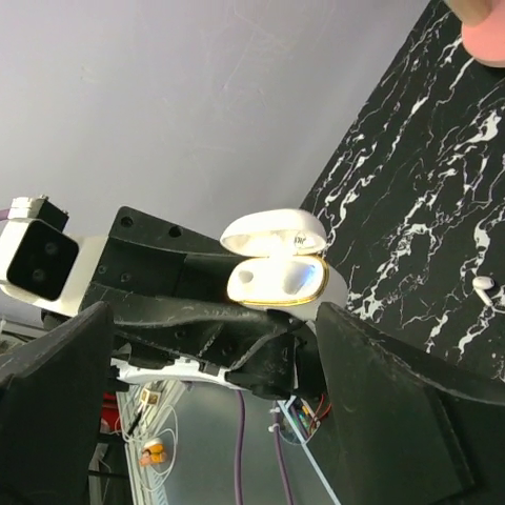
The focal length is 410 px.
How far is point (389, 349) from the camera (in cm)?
9.6
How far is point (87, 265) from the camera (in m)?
0.259
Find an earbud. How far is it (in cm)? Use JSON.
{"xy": [482, 284], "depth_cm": 42.6}
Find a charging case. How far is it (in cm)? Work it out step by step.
Pixel: (286, 278)
Edges: (276, 211), (290, 313)
Apparent span = √((290 − 276)² + (313 − 211)²) = 103 px
Actual span ≈ 4.4 cm
Depth = focal length × actual span ÷ apparent span = 410 × 4.4 ÷ 103 = 17.5 cm
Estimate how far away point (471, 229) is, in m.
0.463
